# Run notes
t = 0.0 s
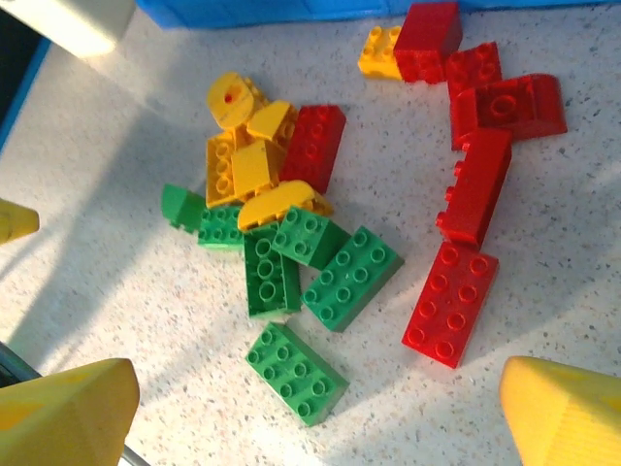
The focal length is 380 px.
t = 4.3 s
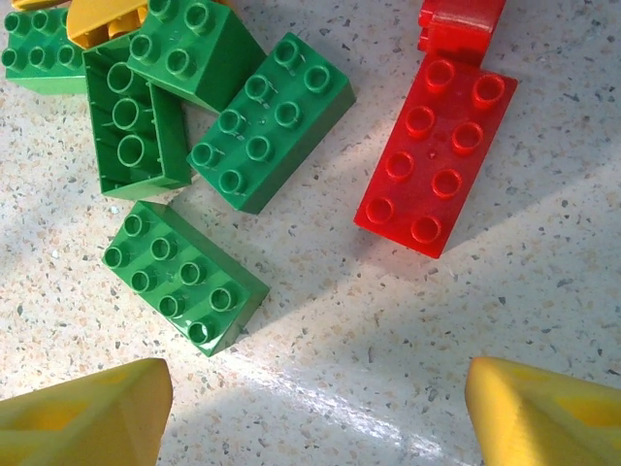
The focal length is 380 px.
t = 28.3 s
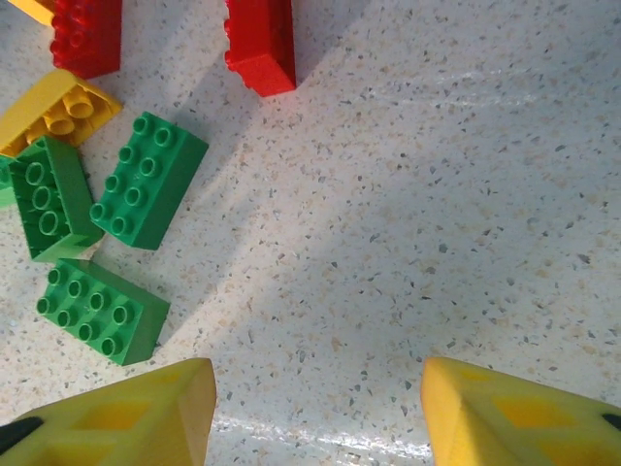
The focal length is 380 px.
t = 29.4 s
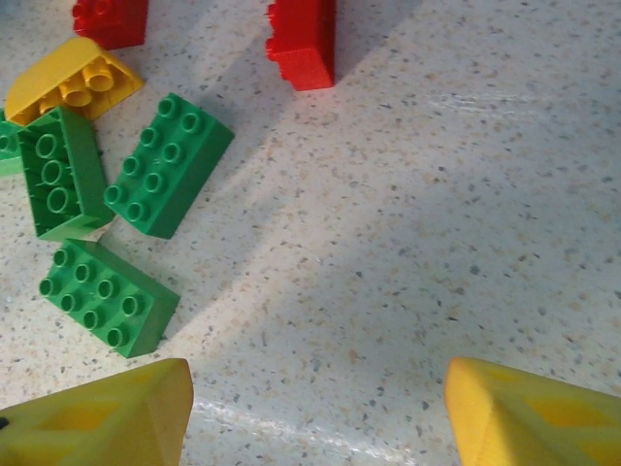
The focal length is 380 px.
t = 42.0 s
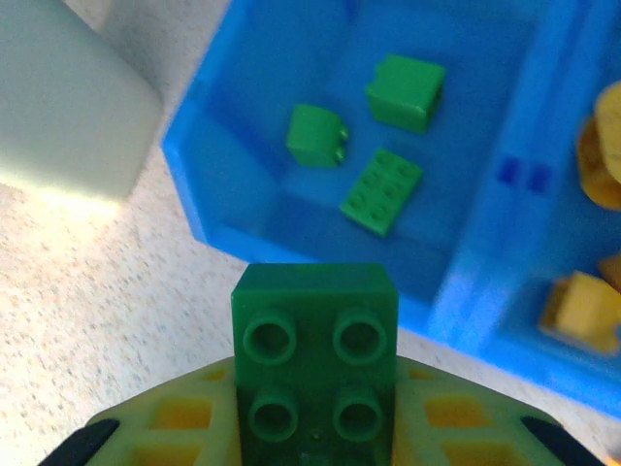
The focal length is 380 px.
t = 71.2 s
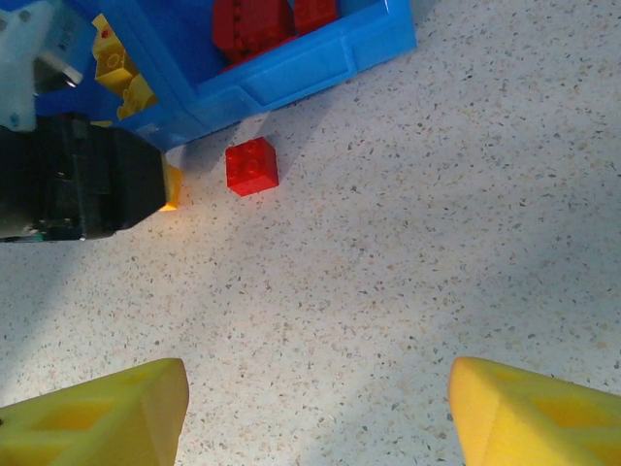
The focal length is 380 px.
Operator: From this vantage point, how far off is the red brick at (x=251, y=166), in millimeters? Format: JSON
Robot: {"estimate_mm": 259}
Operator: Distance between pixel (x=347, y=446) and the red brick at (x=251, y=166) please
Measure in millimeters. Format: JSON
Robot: {"estimate_mm": 182}
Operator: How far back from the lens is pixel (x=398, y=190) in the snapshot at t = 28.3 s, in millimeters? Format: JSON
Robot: {"estimate_mm": 165}
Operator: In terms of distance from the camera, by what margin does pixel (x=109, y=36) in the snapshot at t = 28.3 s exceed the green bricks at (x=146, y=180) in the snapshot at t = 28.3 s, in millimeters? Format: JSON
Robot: {"estimate_mm": 35}
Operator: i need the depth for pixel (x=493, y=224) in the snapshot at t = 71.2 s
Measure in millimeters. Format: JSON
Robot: {"estimate_mm": 214}
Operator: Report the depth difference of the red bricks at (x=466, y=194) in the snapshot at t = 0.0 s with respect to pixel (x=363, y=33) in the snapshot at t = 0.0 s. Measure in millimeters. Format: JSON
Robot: {"estimate_mm": -105}
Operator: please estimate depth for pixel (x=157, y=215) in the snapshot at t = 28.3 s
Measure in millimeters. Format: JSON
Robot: {"estimate_mm": 191}
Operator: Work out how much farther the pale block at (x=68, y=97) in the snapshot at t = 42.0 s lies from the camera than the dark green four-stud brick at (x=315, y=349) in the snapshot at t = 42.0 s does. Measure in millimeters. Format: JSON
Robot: {"estimate_mm": 182}
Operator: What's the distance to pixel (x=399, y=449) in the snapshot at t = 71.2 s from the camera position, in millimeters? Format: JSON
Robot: {"estimate_mm": 202}
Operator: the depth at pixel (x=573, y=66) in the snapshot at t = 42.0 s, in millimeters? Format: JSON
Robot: {"estimate_mm": 136}
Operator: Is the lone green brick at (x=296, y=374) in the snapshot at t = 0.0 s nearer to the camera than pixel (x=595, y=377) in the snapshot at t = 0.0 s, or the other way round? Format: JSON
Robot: {"estimate": "pixel (x=595, y=377) in the snapshot at t = 0.0 s"}
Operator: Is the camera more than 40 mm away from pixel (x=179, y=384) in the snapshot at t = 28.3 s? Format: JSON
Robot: {"estimate": true}
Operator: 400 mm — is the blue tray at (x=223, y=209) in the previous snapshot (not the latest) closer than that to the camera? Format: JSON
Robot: {"estimate": true}
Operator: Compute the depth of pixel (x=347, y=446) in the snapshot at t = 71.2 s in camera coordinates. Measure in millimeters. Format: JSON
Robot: {"estimate_mm": 212}
